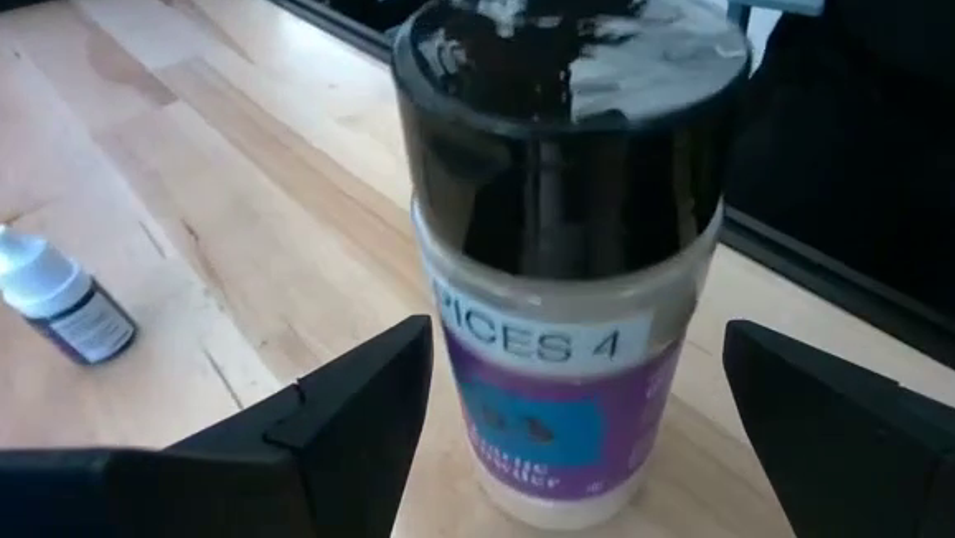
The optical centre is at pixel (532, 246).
### Using a camera-centered coordinate system with x right, y down, z forward, where is the label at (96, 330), in metres?
(-0.129, 0.025, 0.156)

### What translation, in metres, carries the fingertip point onto the small bottle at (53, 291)? Express it along the camera axes: x right, y down, z forward.
(-0.140, -0.007, 0.034)

